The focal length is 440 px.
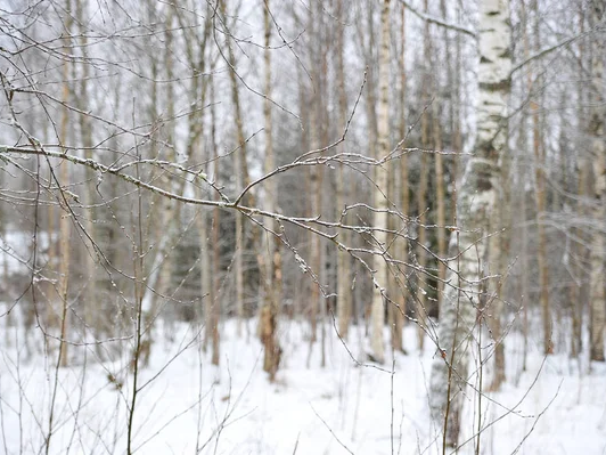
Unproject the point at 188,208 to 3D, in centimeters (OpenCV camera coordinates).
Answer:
(-262, -44, 1011)

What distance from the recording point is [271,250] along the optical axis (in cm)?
689

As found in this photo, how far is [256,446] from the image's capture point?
3.69 meters

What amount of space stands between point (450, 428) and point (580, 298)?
254 inches

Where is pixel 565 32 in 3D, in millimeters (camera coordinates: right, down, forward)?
(4047, -3003, 6754)

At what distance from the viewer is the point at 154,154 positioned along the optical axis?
2.31m

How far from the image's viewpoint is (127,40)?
7.24ft

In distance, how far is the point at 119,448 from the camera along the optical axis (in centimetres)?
336

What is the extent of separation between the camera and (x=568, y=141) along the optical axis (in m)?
10.4

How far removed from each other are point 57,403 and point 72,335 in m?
5.50

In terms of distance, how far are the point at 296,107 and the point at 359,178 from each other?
3314mm

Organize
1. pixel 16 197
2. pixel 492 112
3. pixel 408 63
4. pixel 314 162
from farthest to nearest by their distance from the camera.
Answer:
pixel 408 63 > pixel 492 112 > pixel 16 197 > pixel 314 162

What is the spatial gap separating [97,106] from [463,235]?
7.08m

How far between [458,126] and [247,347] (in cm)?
646

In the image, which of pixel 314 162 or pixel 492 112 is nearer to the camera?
pixel 314 162

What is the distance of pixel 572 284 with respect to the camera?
8.34 m

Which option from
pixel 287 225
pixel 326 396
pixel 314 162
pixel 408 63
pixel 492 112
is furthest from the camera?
pixel 287 225

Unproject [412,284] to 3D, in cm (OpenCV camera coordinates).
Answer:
(39, 20, 155)

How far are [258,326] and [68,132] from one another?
6.06 m

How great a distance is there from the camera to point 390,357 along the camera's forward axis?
8.49 m

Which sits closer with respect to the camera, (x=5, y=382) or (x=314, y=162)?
(x=314, y=162)

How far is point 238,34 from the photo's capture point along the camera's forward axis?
7.78ft

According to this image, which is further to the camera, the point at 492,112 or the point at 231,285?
the point at 231,285
